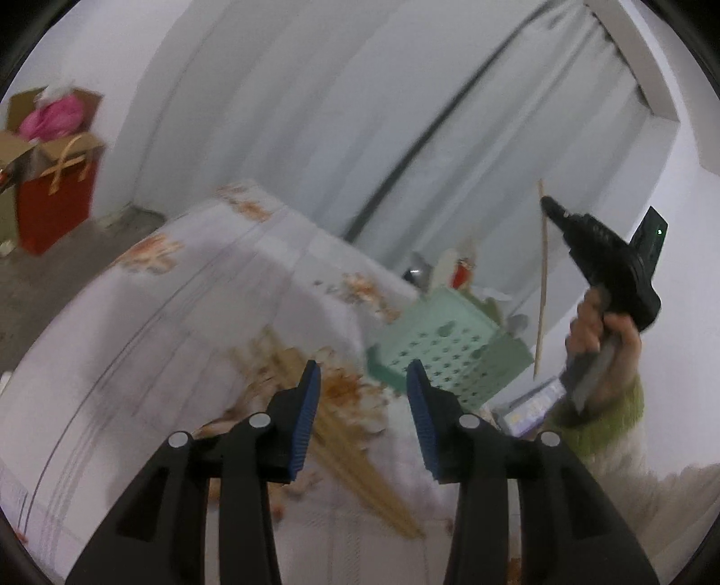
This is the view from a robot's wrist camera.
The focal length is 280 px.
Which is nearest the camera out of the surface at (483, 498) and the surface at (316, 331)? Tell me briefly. The surface at (483, 498), by the look of it.
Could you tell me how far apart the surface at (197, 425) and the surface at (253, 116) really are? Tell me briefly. I get 102.0 cm.
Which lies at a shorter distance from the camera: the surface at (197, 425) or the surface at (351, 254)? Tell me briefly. The surface at (197, 425).
